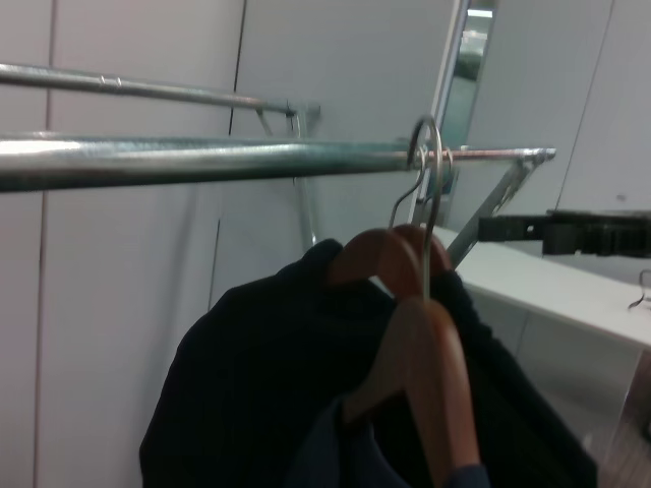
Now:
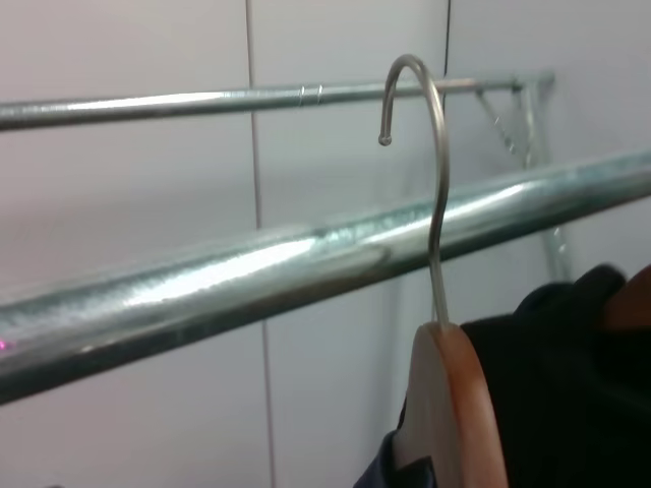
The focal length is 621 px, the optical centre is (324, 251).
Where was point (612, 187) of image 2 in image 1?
[318, 158]
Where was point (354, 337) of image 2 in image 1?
[131, 323]
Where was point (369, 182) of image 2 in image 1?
hidden
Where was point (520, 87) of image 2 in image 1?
[292, 113]
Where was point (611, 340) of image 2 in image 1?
[330, 291]
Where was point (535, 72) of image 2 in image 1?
[305, 102]
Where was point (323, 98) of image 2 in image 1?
[122, 89]
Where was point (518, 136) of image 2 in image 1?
hidden
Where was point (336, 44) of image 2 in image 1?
[135, 47]
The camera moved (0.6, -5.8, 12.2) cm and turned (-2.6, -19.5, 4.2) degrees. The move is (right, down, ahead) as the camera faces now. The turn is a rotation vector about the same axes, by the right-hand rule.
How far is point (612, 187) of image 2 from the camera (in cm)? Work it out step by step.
Match in image 1: (318, 158)
Lens distortion: small
With the camera's turn undone = (318, 158) rotated by (2.6, 19.5, -4.2) degrees = (529, 115)
Shift in x = 529 - 612 = -83 px
Pixels from centre = 529 - 324 = 205 px
Depth = (focal length * move right - pixels from centre * move ahead) / shift = (621 * 0.6 - 205 * 12.2) / (-83) = (372.6 - 2501) / (-83) = -2128.4 / (-83) = 25.6 cm
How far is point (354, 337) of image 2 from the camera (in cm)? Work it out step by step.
Match in image 1: (131, 323)
Lens distortion: small
With the camera's turn undone = (131, 323) rotated by (2.6, 19.5, -4.2) degrees = (353, 298)
Shift in y = 298 - 337 = -39 px
Pixels from centre = 298 - 251 = 47 px
Depth = (focal length * move down - pixels from centre * move ahead) / shift = (621 * (-5.8) - 47 * 12.2) / (-39) = (-3601.8 - 573.4) / (-39) = -4175.2 / (-39) = 107.1 cm
